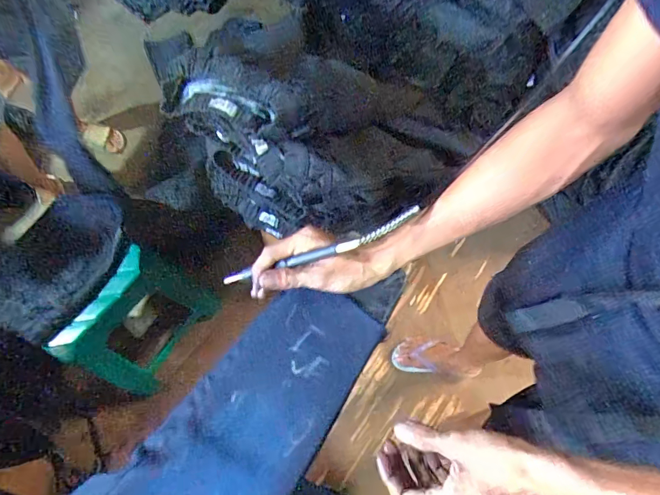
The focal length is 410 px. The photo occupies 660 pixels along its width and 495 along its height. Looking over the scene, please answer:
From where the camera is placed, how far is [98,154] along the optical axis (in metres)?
1.559

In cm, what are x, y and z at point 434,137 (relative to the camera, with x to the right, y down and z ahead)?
(19.1, -20.1, 75.5)

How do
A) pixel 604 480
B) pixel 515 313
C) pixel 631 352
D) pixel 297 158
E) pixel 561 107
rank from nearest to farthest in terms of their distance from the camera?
pixel 604 480 → pixel 561 107 → pixel 631 352 → pixel 515 313 → pixel 297 158

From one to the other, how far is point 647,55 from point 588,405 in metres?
0.378

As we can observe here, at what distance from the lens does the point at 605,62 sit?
333 millimetres

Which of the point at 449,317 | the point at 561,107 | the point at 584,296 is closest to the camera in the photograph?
the point at 561,107

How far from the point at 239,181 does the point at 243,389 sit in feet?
1.795

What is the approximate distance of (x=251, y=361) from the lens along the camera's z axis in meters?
0.464

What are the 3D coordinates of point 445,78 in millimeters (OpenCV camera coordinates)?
(186, -272, 663)

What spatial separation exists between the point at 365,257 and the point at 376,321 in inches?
3.16

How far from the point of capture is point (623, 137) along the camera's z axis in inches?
14.83

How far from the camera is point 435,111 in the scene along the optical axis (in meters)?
0.725

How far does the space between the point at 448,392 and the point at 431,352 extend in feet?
0.422

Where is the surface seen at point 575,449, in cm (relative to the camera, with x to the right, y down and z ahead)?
(30.2, 24.9, 50.7)

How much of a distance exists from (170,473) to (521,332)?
0.465m

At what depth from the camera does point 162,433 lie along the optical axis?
44.0cm

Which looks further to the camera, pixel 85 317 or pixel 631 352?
pixel 85 317

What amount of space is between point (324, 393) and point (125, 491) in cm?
21.7

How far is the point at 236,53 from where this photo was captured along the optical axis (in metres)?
0.720

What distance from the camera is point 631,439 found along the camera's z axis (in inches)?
17.21

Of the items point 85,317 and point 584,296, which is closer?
point 584,296

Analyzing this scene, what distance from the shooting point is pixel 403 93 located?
0.690 m

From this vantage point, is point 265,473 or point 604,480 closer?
point 604,480
